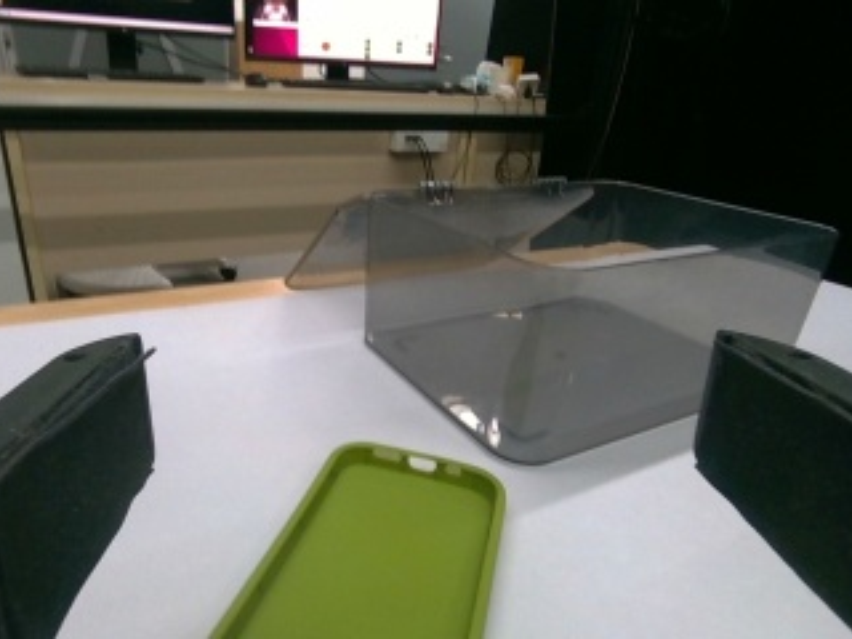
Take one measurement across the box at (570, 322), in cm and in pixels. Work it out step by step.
Physical size ≈ 25.9 cm
Opposite edges: (366, 322), (802, 322)
Apparent size = 802 − 366 = 436 px
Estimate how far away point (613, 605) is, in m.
0.20
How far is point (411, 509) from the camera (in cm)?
23.9
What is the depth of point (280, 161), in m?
1.48
